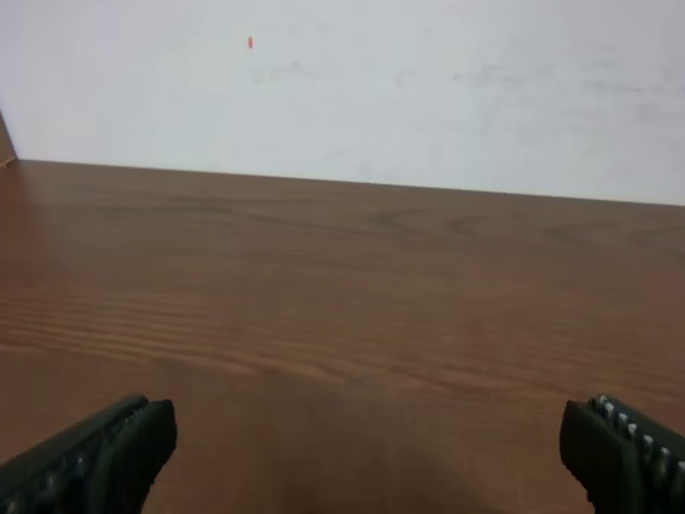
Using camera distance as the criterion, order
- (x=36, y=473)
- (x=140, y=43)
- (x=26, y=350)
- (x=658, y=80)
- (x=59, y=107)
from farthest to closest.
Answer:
(x=59, y=107), (x=140, y=43), (x=658, y=80), (x=26, y=350), (x=36, y=473)

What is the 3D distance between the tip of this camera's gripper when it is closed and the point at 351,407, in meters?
0.219

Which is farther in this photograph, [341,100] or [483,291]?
[341,100]

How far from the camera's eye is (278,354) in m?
0.346

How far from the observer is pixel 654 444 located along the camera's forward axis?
7.3 centimetres

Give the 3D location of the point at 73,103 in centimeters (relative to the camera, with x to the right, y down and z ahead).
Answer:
(-35.1, -20.1, 62.7)

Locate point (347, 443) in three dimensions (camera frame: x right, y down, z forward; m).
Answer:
(0.003, 0.113, 0.281)

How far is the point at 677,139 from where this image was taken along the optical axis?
1.744ft

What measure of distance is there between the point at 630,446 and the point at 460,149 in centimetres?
53.5

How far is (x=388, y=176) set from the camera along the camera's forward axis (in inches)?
24.00

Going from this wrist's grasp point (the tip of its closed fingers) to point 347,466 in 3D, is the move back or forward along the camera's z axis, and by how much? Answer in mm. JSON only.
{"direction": "forward", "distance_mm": 173}

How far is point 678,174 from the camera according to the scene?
55.2 centimetres

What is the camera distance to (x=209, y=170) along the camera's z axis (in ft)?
2.120

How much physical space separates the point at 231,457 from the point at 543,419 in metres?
0.196

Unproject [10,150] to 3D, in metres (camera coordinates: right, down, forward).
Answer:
(-0.462, -0.148, 0.673)

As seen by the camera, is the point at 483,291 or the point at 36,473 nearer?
the point at 36,473

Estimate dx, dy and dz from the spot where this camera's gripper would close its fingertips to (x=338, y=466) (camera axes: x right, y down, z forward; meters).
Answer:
(-0.007, 0.087, 0.173)

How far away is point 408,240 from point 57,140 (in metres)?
0.511

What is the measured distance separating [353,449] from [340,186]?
393 millimetres

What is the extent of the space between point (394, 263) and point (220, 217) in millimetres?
212

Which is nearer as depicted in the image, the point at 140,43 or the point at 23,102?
the point at 140,43

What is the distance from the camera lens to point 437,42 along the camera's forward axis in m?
0.520

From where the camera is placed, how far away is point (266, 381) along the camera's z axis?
1.060 ft

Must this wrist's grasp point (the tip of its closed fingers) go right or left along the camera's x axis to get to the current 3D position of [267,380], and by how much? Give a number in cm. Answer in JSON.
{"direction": "left", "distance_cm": 5.7}

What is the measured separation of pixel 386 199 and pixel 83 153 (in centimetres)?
42.7

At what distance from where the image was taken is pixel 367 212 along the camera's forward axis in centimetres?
54.6

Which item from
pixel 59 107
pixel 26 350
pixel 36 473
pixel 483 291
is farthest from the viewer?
pixel 59 107
